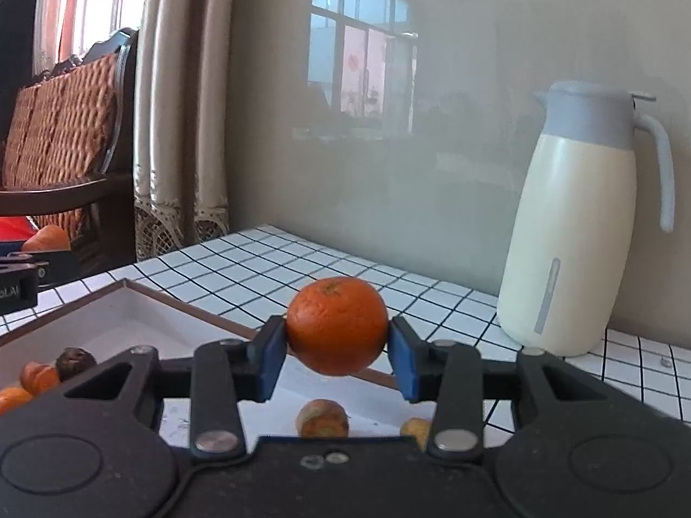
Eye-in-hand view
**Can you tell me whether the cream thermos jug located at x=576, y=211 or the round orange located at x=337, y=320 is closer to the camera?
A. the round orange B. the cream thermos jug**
A

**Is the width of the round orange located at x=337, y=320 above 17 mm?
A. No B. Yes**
B

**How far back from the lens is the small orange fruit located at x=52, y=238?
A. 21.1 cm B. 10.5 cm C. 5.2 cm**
A

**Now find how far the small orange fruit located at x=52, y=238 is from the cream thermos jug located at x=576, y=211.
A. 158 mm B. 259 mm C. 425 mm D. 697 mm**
C

